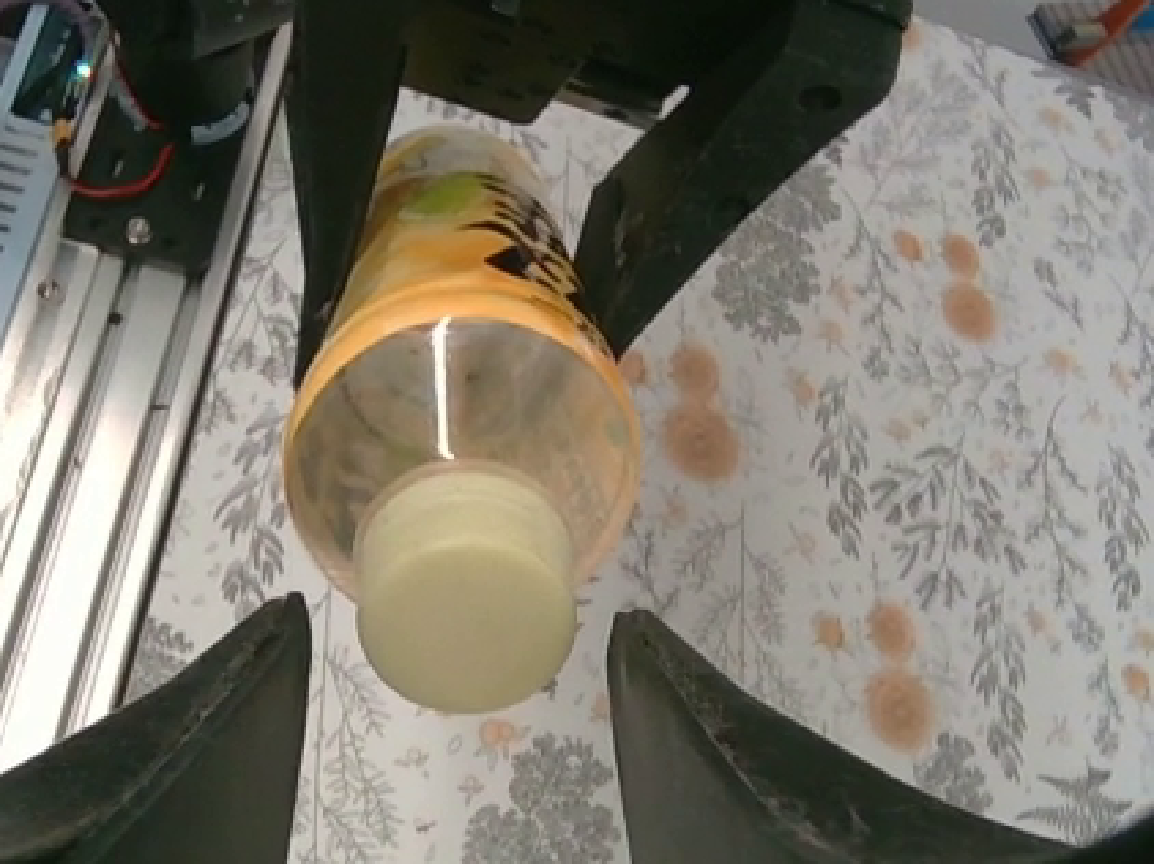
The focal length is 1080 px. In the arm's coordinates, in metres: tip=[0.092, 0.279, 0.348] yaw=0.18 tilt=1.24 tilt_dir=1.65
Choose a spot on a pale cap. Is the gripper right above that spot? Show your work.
Pale cap: pixel (466, 602)
Where the gripper would land: (457, 631)
Offset right in the image ≈ -0.002 m
Offset up in the image ≈ 0.001 m
Image right, in the arm's axes = (cos(yaw), sin(yaw)) = (cos(0.18), sin(0.18)) = (0.984, 0.179)
Image up, in the arm's axes = (-sin(yaw), cos(yaw)) = (-0.179, 0.984)
Move = offset right × image right + offset up × image up = -0.002 × (0.984, 0.179) + 0.001 × (-0.179, 0.984) = (-0.002, 0.001) m
Goal = tip + move = (0.092, 0.279) + (-0.002, 0.001) = (0.090, 0.280) m
Length of the move = √((-0.002)² + 0.001²) = 0.002 m
Lined up (within 0.02 m)? 0.002 < 0.02, so yes
